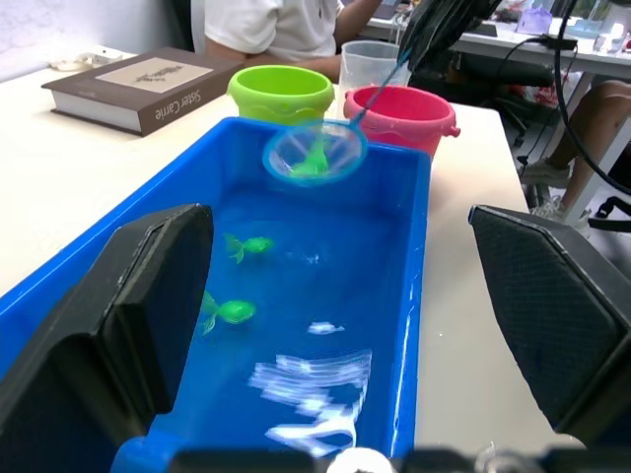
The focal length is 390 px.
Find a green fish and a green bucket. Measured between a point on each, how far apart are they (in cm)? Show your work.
Green fish: pixel (254, 245), depth ≈ 30.7 cm
Green bucket: pixel (306, 99), depth ≈ 37.3 cm
Gap in the image plane ≈ 14.6 cm
Depth gap = 37.3 − 30.7 = 6.6 cm
Total distance = √(gap in the image plane² + depth gap²) = √(14.6² + 6.6²) = 16.0 cm
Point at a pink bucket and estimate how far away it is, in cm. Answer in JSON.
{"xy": [415, 108], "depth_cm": 42.1}
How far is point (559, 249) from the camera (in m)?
0.066
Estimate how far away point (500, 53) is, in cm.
107.0
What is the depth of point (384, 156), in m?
0.321
